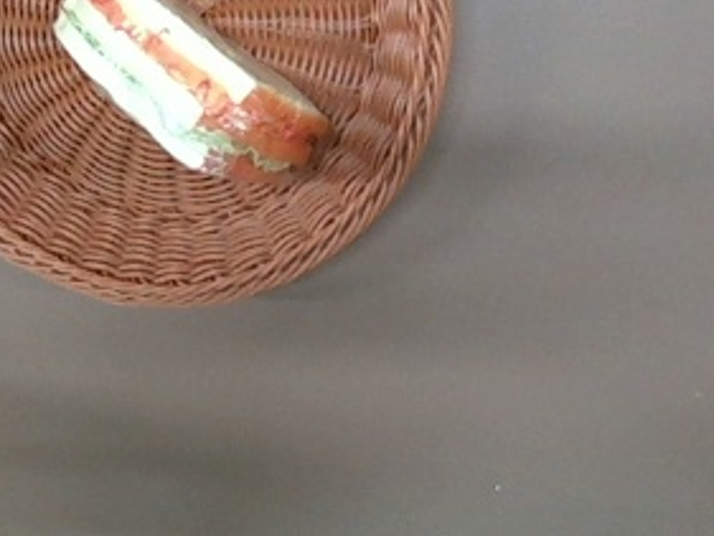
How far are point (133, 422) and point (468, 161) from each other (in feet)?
0.864

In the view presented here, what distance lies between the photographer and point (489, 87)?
53.1 cm

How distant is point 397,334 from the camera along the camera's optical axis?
22.90 inches

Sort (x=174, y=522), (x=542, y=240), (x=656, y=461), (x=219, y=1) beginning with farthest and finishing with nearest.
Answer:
(x=174, y=522) > (x=656, y=461) > (x=542, y=240) > (x=219, y=1)

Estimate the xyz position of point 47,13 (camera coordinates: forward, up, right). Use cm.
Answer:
(52.3, 13.5, -16.5)

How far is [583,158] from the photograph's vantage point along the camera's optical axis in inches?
21.24

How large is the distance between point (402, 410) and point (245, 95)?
247 mm

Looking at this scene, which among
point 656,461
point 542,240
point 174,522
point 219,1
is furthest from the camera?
point 174,522

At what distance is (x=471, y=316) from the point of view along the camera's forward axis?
57.5 centimetres

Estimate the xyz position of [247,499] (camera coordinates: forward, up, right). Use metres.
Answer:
(0.626, -0.146, -0.069)

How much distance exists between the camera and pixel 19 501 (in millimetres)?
640

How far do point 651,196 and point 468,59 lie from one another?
0.127m

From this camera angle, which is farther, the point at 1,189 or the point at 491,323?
the point at 491,323

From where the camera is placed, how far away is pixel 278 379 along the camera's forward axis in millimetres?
597

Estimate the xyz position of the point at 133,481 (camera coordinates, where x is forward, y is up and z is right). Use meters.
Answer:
(0.628, -0.136, -0.142)

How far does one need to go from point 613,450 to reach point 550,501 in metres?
0.051

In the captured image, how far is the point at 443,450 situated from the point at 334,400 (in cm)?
7.4

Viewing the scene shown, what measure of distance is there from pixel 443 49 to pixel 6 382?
0.341 m

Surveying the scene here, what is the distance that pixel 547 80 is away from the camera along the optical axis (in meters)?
0.527

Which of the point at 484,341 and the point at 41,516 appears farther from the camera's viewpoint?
the point at 41,516

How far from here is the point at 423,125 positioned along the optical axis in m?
0.489

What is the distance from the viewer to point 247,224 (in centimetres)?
54.3
